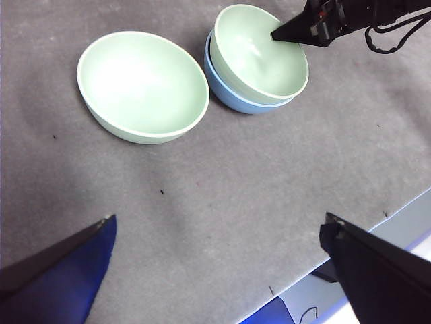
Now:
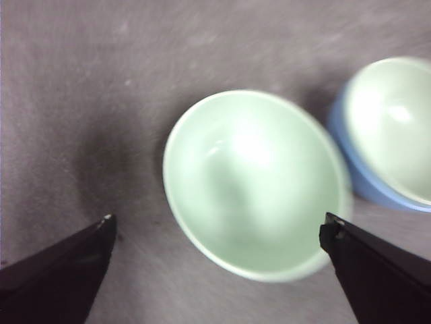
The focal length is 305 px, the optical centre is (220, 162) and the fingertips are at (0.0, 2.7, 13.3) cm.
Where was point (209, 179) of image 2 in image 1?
[117, 96]
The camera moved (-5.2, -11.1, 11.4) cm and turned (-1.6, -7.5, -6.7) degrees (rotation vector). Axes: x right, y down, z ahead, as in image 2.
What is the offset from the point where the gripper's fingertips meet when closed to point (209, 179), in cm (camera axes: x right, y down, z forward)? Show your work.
Match in image 1: (117, 96)
Lens distortion: small
Corrected for the turn = (117, 96) rotated by (1.6, 7.5, 6.7) degrees = (168, 80)
Parallax in y = 80 - 179 = -99 px
Pixels from centre = 80 - 162 = -82 px
Depth = (focal length * move down - pixels from centre * move ahead) / parallax = (305 * (-11.1) - (-82) * 11.4) / (-99) = (-3385.5 - (-934.8)) / (-99) = -2450.7 / (-99) = 24.8 cm
Right of the camera = (x - centre x) * depth / focal length = (209 - 220) * 24.8 / 305 = -0.9 cm
Down from the camera = (y - centre y) * depth / focal length = (179 - 162) * 24.8 / 305 = 1.4 cm
From the fingertips = (right, down, depth) - fingertips = (-0.9, 1.4, 24.8) - (0.0, 2.7, 13.3) = (-0.9, -1.3, 11.5) cm
Is that point where the fingertips would close? no
